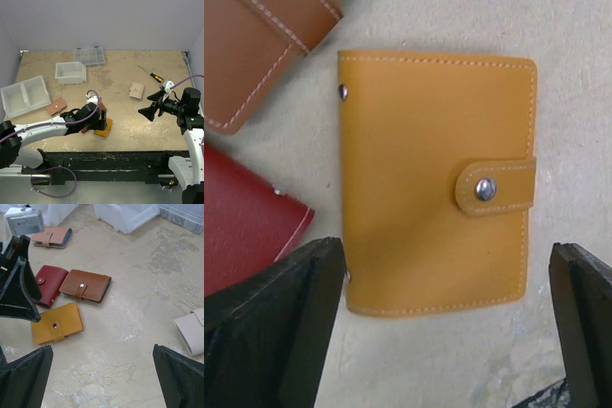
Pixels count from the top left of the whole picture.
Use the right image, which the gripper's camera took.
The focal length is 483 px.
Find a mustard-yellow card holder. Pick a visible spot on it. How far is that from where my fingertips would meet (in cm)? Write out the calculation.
Where the fingertips would meet: at (445, 251), depth ≈ 14.8 cm
Mustard-yellow card holder: at (432, 181), depth ≈ 18.8 cm
Ahead = object depth − fingertip depth = 18.8 − 14.8 = 4.0 cm
Right of the fingertips ≈ -0.7 cm
Down from the fingertips ≈ -2.1 cm
Straight-line distance = √(ahead² + right² + down²) = √(4.0² + (-0.7)² + (-2.1)²) = 4.6 cm
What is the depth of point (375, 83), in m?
0.176
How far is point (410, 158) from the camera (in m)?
0.184
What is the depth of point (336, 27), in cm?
18.8
